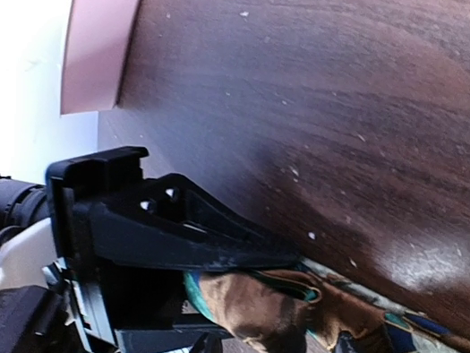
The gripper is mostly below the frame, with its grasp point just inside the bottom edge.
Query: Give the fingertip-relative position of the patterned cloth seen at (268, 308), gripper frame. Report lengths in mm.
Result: Approximately 3 millimetres left, 8 millimetres up and 11 millimetres forward.
